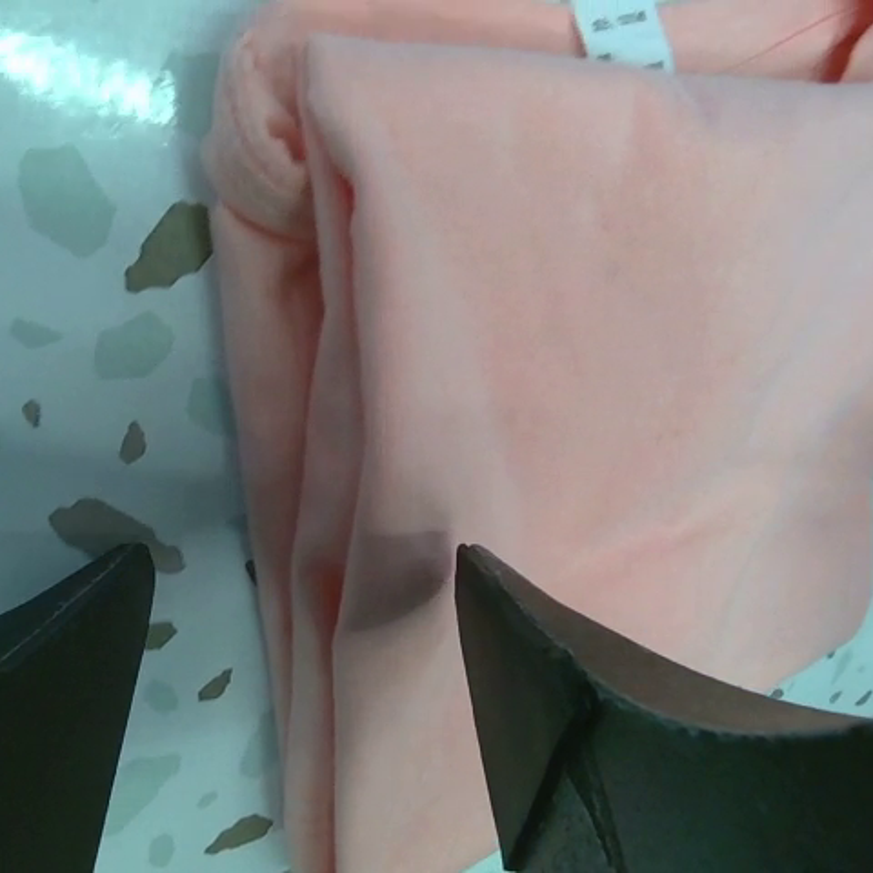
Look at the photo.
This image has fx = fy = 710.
Operator: Is the gripper's aim off the white label by no more than 4 cm?
Options: Yes | No
Robot: No
Operator: The pink cloth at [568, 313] sideways from the fingers: how far?
Options: left 5.7 cm | right 5.7 cm
Robot: right 5.7 cm
Operator: Would the gripper still be short of the white label after advancing 5 cm in the direction it points?
Options: No | Yes
Robot: Yes
Operator: fingertips to the pink cloth, forward component along the gripper's pointing direction only?
Options: 7.4 cm | 4.0 cm | 2.1 cm | 13.6 cm
Robot: 4.0 cm
